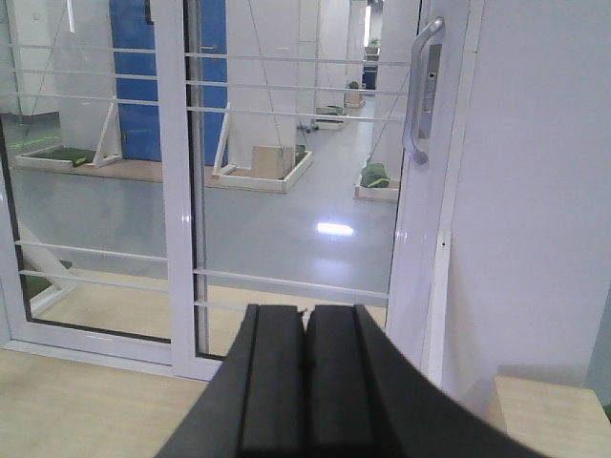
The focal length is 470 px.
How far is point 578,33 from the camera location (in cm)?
101.9

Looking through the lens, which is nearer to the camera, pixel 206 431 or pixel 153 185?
pixel 206 431

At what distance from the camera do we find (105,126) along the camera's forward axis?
1.28m

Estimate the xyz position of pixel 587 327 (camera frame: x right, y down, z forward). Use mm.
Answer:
(706, 281, 1188)

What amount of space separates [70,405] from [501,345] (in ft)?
3.95

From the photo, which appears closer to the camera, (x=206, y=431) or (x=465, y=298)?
(x=206, y=431)

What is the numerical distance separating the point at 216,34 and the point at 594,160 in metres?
0.94

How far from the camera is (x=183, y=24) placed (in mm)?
1197

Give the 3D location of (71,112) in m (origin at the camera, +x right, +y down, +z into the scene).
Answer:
(-0.642, -0.284, 1.321)

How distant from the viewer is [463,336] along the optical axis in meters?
1.25

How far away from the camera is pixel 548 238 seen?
3.769 ft

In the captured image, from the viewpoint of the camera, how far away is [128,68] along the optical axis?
1.25 m

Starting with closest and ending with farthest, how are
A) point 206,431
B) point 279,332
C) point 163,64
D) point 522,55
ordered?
point 206,431, point 279,332, point 522,55, point 163,64

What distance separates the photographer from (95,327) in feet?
5.00

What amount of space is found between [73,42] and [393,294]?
3.541 ft

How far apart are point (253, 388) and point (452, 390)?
1.34m

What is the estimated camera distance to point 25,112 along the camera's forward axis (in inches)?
53.14

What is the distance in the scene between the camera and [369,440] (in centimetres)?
7.6

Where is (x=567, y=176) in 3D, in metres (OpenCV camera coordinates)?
(0.611, -0.088, 1.105)

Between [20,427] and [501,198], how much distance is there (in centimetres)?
138.2

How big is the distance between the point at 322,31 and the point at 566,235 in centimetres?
76.2

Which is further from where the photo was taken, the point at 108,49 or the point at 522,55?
the point at 108,49

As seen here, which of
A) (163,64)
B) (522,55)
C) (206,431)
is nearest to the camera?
(206,431)
